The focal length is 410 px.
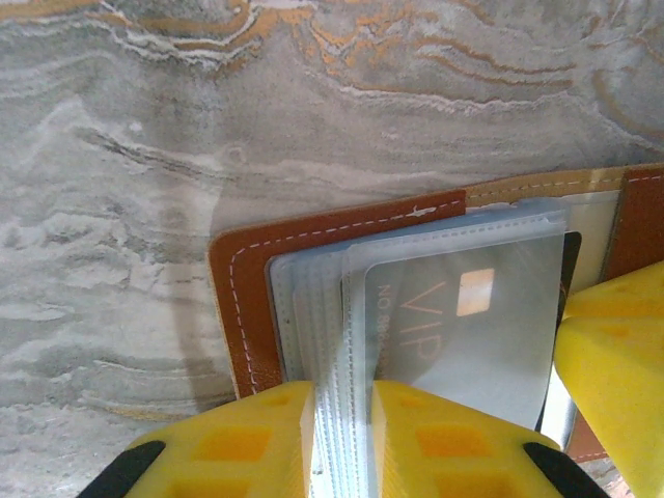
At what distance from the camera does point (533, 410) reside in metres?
0.11

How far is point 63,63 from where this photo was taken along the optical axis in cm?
6.2

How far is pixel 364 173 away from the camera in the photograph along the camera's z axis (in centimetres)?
8.6

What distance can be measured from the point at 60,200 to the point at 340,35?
57 mm

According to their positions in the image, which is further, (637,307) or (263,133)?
(637,307)

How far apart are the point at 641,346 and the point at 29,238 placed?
12.0 centimetres

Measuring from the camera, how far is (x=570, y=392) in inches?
3.96

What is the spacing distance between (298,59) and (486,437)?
0.236ft

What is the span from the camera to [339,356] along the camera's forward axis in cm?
8.9

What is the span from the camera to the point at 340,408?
0.10 metres

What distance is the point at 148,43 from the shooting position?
65mm

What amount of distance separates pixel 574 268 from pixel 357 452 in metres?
0.07

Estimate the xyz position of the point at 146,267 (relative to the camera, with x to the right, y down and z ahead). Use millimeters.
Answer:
(-36, 3, 78)

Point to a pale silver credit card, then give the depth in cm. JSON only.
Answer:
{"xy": [467, 322], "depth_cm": 9.2}

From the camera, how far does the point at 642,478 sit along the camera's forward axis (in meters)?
0.08

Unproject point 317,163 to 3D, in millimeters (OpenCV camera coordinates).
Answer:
(-4, -17, 82)
